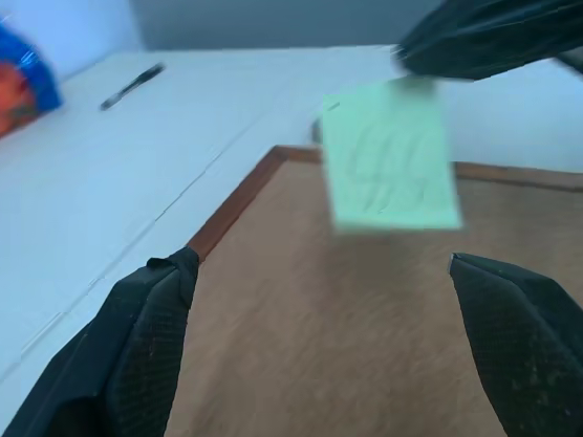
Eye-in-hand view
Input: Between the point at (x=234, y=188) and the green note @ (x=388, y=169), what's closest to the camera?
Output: The green note @ (x=388, y=169).
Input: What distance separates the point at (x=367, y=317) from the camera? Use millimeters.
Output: About 198 mm.
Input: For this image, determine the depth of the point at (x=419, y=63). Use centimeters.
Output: About 15.6 cm.
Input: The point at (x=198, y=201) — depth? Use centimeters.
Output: About 31.8 cm.
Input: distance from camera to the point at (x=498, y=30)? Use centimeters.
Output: About 14.0 cm.
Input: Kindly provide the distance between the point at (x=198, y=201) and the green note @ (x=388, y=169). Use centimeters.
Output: About 18.1 cm.
